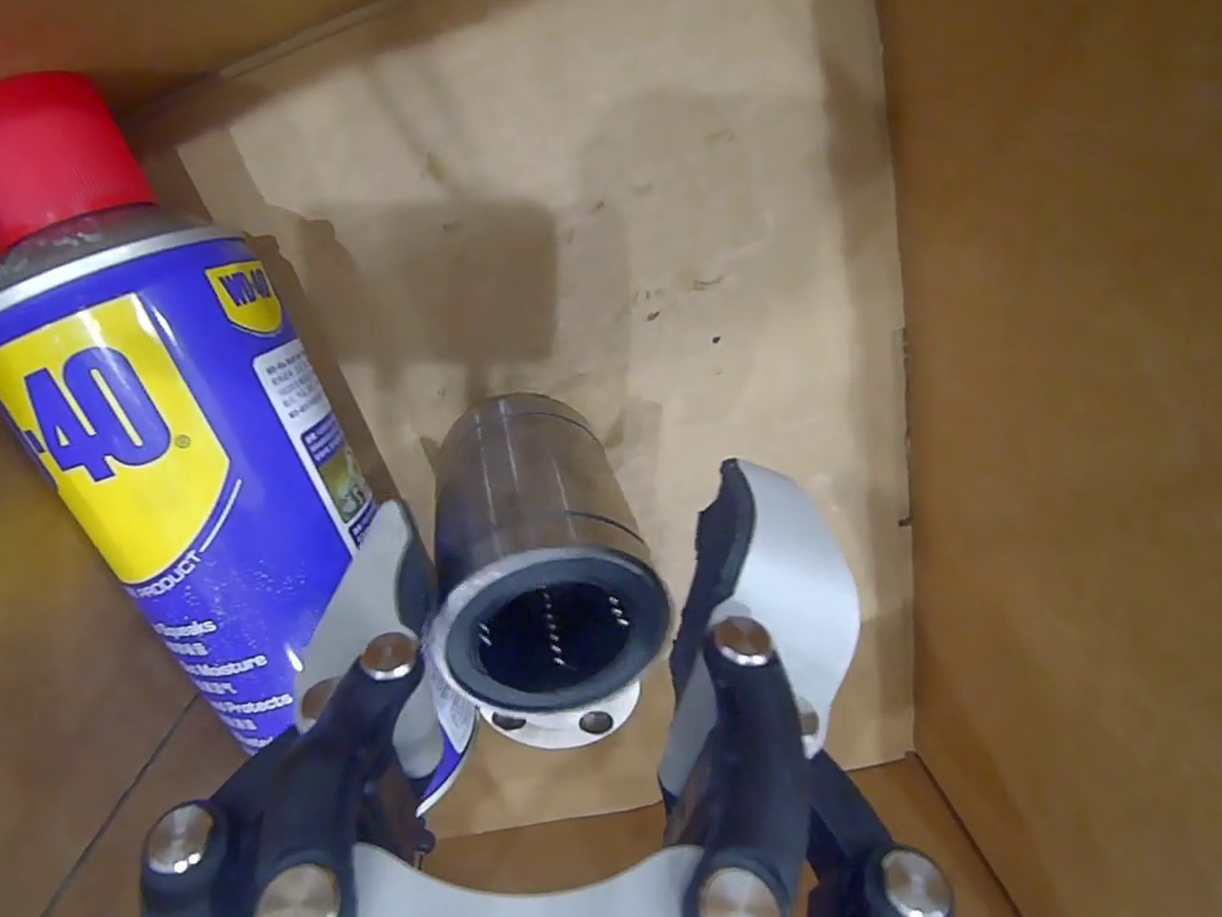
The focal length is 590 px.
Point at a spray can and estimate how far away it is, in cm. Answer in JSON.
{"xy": [133, 344], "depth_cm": 10.9}
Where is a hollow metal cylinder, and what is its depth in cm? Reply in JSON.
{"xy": [573, 542], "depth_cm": 10.9}
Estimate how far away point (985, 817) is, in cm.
18.9
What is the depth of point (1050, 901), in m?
0.16
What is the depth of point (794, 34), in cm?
13.1
